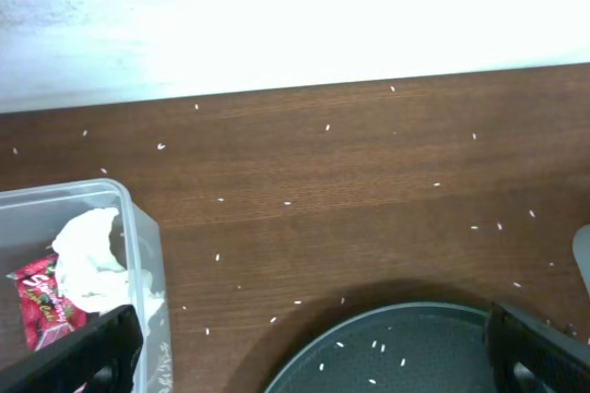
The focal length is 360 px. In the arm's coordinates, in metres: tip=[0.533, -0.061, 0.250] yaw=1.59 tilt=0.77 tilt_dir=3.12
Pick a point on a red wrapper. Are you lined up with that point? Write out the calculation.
Red wrapper: at (47, 309)
Where the gripper would land if lowered straight down: (301, 314)
Offset right in the picture ~ -0.230 m
Offset up in the picture ~ 0.001 m
Picture right, in the arm's axes = (cos(yaw), sin(yaw)) = (cos(1.59), sin(1.59)) = (-0.019, 1.000)
Picture up, in the arm's axes = (-sin(yaw), cos(yaw)) = (-1.000, -0.019)
Move = offset right * picture right + offset up * picture up = -0.230 * (-0.019, 1.000) + 0.001 * (-1.000, -0.019) = (0.003, -0.230) m
Target = tip + move = (0.533, -0.061) + (0.003, -0.230) = (0.536, -0.291) m
Distance to move = sqrt(0.003**2 + (-0.230)**2) = 0.230 m
Lined up (within 0.02 m)? 0.230 >= 0.02, so no
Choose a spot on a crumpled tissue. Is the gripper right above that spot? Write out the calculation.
Crumpled tissue: at (89, 257)
Where the gripper would land if lowered straight down: (301, 314)
Offset right in the picture ~ -0.181 m
Offset up in the picture ~ 0.044 m
Picture right, in the arm's axes = (cos(yaw), sin(yaw)) = (cos(1.59), sin(1.59)) = (-0.019, 1.000)
Picture up, in the arm's axes = (-sin(yaw), cos(yaw)) = (-1.000, -0.019)
Move = offset right * picture right + offset up * picture up = -0.181 * (-0.019, 1.000) + 0.044 * (-1.000, -0.019) = (-0.041, -0.182) m
Target = tip + move = (0.533, -0.061) + (-0.041, -0.182) = (0.492, -0.243) m
Distance to move = sqrt((-0.041)**2 + (-0.182)**2) = 0.187 m
Lined up (within 0.02 m)? 0.187 >= 0.02, so no
